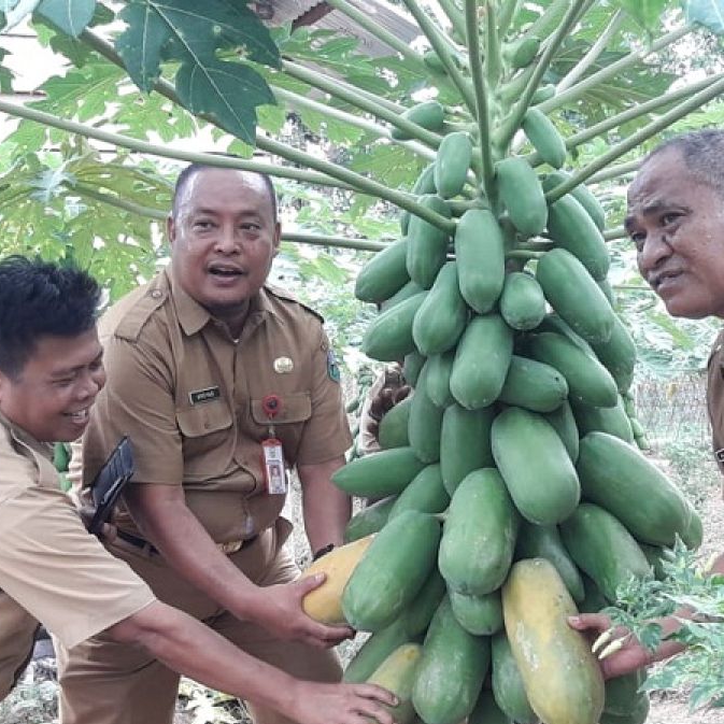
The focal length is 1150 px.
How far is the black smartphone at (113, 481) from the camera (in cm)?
265.8
